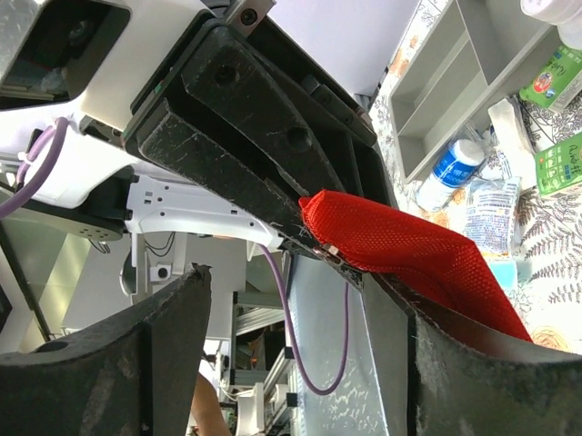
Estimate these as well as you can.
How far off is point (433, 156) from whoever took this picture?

40.4cm

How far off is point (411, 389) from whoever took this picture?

9.1cm

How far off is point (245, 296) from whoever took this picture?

261.9cm

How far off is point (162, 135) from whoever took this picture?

13.8cm

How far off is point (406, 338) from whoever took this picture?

9.3cm

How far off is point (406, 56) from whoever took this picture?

56.4cm

